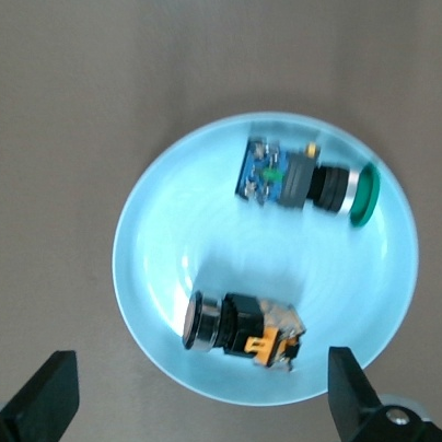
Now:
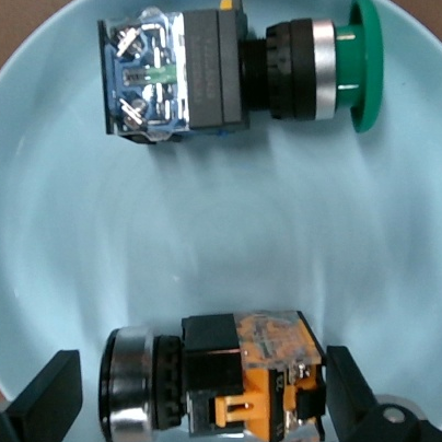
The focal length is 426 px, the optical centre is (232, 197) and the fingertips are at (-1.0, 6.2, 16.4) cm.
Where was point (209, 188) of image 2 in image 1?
[263, 228]
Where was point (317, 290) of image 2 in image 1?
[303, 295]
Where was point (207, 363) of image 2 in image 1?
[248, 319]
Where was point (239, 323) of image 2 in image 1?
[260, 302]
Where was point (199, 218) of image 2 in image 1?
[253, 242]
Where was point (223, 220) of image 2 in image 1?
[265, 246]
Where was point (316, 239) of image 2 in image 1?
[311, 269]
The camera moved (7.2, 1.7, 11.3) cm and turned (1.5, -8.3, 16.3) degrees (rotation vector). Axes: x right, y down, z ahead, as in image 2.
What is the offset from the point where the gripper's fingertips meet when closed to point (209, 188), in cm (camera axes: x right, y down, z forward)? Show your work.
Match in image 1: (263, 228)
Lens distortion: small
With the camera's turn undone = (263, 228) rotated by (-1.5, 8.3, -16.3) degrees = (335, 221)
Parallax in x = 335 − 209 = 126 px
Pixels from centre = 335 − 232 = 103 px
Depth = (focal length × move right − pixels from centre × move ahead) ÷ parallax = (426 × 7.2 − 103 × 11.3) ÷ 126 = (3067.2 − 1163.9) ÷ 126 = 1903.3 ÷ 126 = 15.1 cm
Right of the camera = (x − centre x) × depth ÷ focal length = (209 − 232) × 15.1 ÷ 426 = -0.8 cm
Down from the camera = (y − centre y) × depth ÷ focal length = (188 − 197) × 15.1 ÷ 426 = -0.3 cm
From the fingertips = (right, down, depth) − fingertips = (-0.8, -0.3, 15.1) − (-1.0, 6.2, 16.4) = (0.2, -6.5, -1.3) cm
Between the fingers? no
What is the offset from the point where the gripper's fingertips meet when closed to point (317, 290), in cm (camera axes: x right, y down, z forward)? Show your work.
Match in image 1: (303, 295)
Lens distortion: small
With the camera's turn undone = (303, 295) rotated by (-1.5, 8.3, -16.3) degrees = (396, 277)
Parallax in x = 396 − 317 = 79 px
Pixels from centre = 396 − 232 = 164 px
Depth = (focal length × move right − pixels from centre × move ahead) ÷ parallax = (426 × 7.2 − 164 × 11.3) ÷ 79 = (3067.2 − 1853.2) ÷ 79 = 1214 ÷ 79 = 15.4 cm
Right of the camera = (x − centre x) × depth ÷ focal length = (317 − 232) × 15.4 ÷ 426 = 3.1 cm
Down from the camera = (y − centre y) × depth ÷ focal length = (290 − 197) × 15.4 ÷ 426 = 3.4 cm
From the fingertips = (right, down, depth) − fingertips = (3.1, 3.4, 15.4) − (-1.0, 6.2, 16.4) = (4.1, -2.8, -1.0) cm
Between the fingers? no
